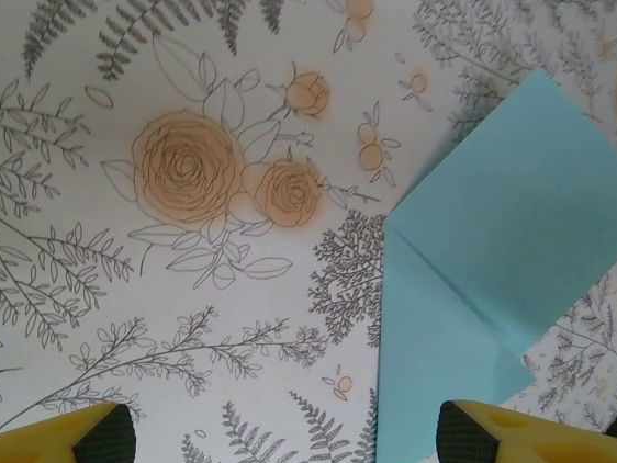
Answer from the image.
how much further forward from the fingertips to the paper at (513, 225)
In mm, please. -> 120 mm.
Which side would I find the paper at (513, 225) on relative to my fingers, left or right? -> Right.
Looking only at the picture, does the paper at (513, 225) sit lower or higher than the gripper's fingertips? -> Higher.
